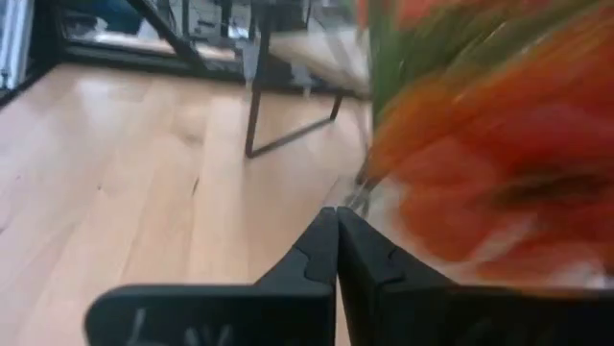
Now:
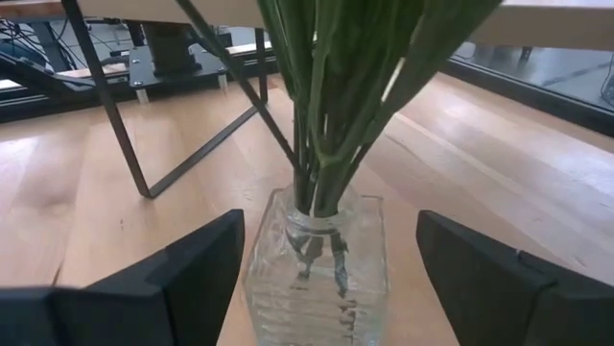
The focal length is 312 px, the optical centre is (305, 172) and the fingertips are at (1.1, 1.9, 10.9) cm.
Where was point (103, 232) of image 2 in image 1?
[221, 167]
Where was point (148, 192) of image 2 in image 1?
[250, 153]
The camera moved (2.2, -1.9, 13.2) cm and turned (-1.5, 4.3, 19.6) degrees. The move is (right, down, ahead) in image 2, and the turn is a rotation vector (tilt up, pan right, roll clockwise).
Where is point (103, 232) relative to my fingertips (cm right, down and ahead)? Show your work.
Same point in image 1: (221, 167)
Lens distortion: small
Corrected for the turn = (221, 167) rotated by (1.5, -4.3, -19.6) degrees = (198, 192)
Shift in x = 198 - 103 = 95 px
Pixels from centre = 198 - 305 = -107 px
Depth = (focal length × move right - pixels from centre × move ahead) / shift = (312 × 2.2 - (-107) × 13.2) / 95 = (686.4 - (-1412.4)) / 95 = 2098.8 / 95 = 22.1 cm
Right of the camera ≈ -14.6 cm
Down from the camera ≈ 4.3 cm
From the fingertips = (right, down, depth) - fingertips = (-14.6, 4.3, 22.1) - (1.1, 1.9, 10.9) = (-15.7, 2.4, 11.2) cm
Between the fingers? no
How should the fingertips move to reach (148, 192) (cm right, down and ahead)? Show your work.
Same point in image 1: (250, 153)
Lens distortion: small
Corrected for the turn = (250, 153) rotated by (1.5, -4.3, -19.6) degrees = (221, 168)
Shift in x = 221 - 148 = 73 px
Pixels from centre = 221 - 305 = -84 px
Depth = (focal length × move right - pixels from centre × move ahead) / shift = (312 × 2.2 - (-84) × 13.2) / 73 = (686.4 - (-1108.8)) / 73 = 1795.2 / 73 = 24.6 cm
Right of the camera ≈ -12.5 cm
Down from the camera ≈ 1.6 cm
From the fingertips = (right, down, depth) - fingertips = (-12.5, 1.6, 24.6) - (1.1, 1.9, 10.9) = (-13.6, -0.3, 13.7) cm
Between the fingers? no
